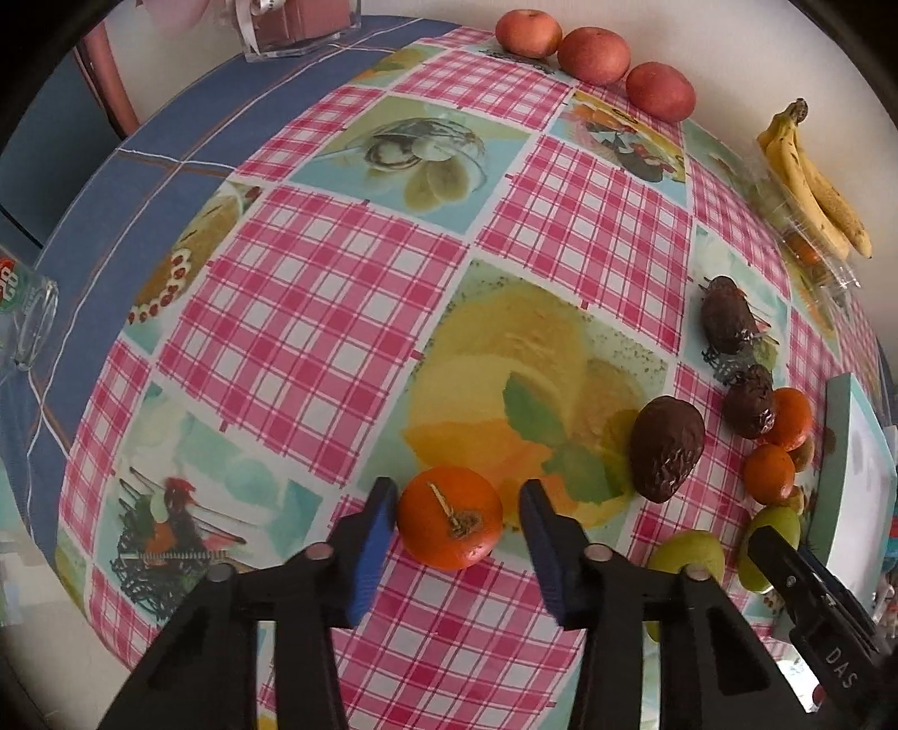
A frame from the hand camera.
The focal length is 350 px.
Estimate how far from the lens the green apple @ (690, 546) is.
Somewhere near 10.6 centimetres.

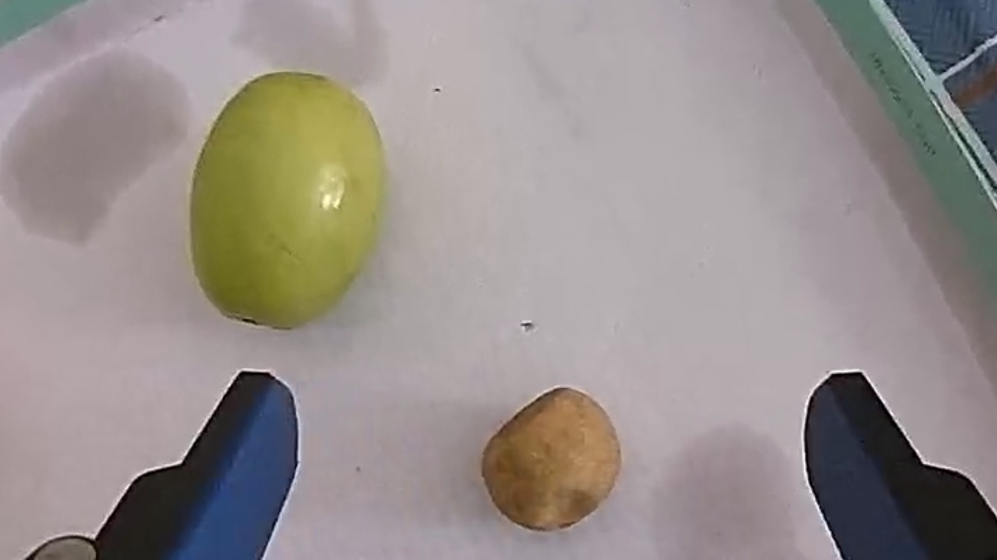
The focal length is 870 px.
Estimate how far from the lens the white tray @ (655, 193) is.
Somewhere near 18.3 centimetres.

